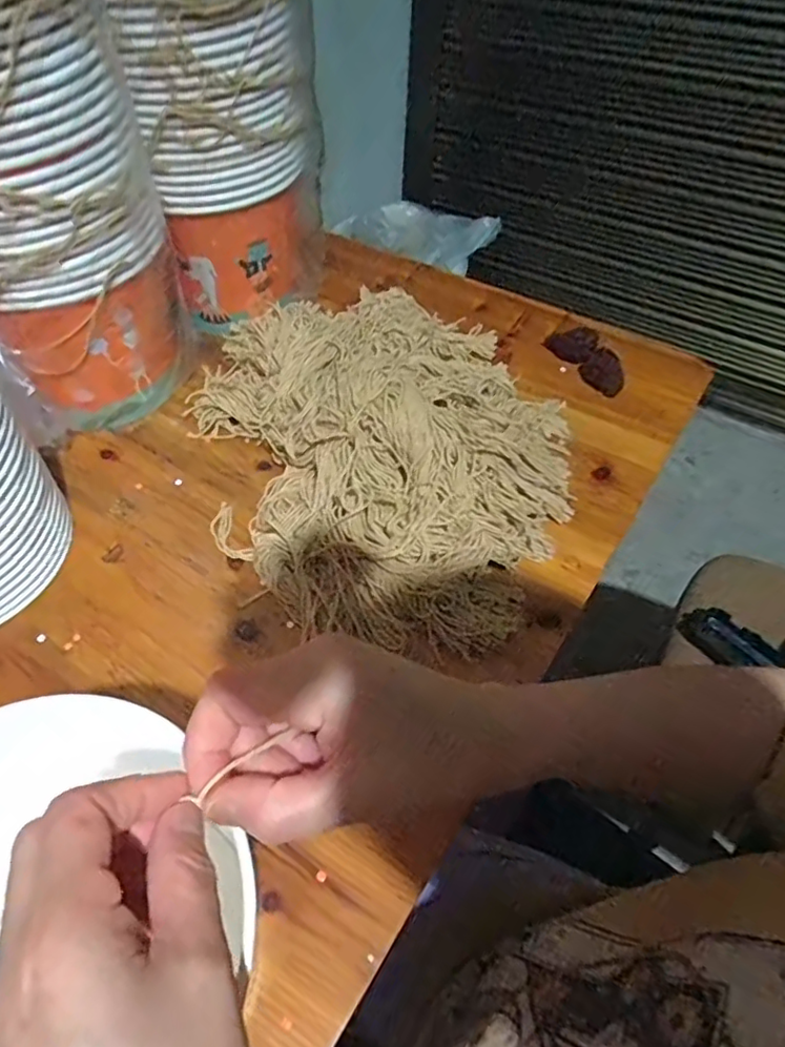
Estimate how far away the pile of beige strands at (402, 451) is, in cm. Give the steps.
Opposite edges: (197, 431), (569, 431)
Real span ≈ 29.4 cm
Apparent span = 569 − 197 = 372 px
Focal length ≈ 610 px
Depth = focal length × real span / apparent span = 610 × 29.4 / 372 = 48.2 cm
